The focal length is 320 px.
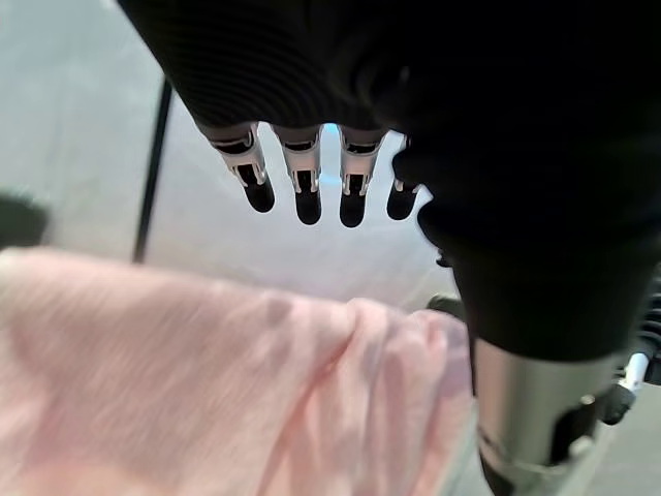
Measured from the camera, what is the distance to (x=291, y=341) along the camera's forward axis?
26.1 centimetres

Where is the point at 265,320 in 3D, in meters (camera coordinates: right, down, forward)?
(-0.058, 0.043, 0.259)

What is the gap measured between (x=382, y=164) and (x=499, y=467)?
276 mm

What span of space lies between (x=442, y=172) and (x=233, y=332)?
0.232 m

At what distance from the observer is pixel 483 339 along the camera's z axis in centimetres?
7.0

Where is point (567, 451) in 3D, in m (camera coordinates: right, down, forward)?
(0.053, 0.042, 0.074)

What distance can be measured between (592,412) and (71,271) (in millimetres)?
279

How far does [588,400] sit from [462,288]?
0.035 m

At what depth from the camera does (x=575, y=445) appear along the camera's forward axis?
7.4 centimetres

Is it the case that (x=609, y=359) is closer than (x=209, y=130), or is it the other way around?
(x=609, y=359)

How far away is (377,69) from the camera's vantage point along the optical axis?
0.056 meters

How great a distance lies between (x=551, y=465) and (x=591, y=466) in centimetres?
82.8

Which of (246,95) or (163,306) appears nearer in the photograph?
(246,95)

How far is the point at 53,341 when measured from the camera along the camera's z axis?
0.699 ft

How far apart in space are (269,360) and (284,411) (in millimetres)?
44

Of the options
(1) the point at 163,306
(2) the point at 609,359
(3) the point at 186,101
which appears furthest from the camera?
(1) the point at 163,306

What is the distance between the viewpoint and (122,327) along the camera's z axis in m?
0.225

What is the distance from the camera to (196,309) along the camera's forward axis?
24.8cm

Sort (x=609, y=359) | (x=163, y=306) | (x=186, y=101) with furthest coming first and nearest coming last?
(x=163, y=306) > (x=186, y=101) > (x=609, y=359)

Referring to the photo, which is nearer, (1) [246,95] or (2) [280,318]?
(1) [246,95]

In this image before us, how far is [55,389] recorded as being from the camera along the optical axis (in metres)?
0.218

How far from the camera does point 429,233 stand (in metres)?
0.072

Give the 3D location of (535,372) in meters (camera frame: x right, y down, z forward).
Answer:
(0.040, 0.022, 0.066)
